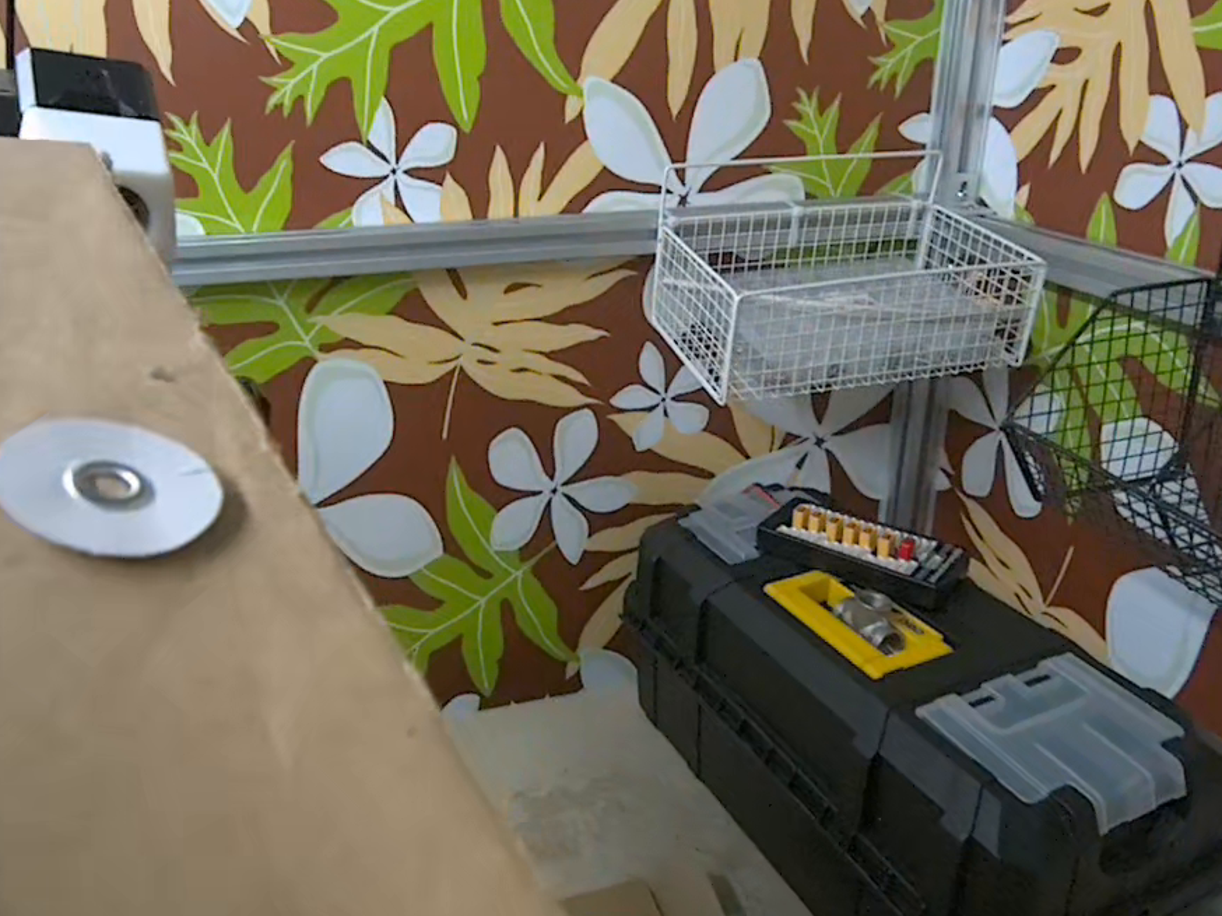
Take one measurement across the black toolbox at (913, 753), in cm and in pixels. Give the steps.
Physical span ~ 24.1 cm
Opposite edges: (776, 867), (1057, 634)
Span in the image = sqrt((1057 - 776)**2 + (867 - 634)**2) = 365 px
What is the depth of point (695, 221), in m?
0.79
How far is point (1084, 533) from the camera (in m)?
0.76
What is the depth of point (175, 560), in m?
0.10
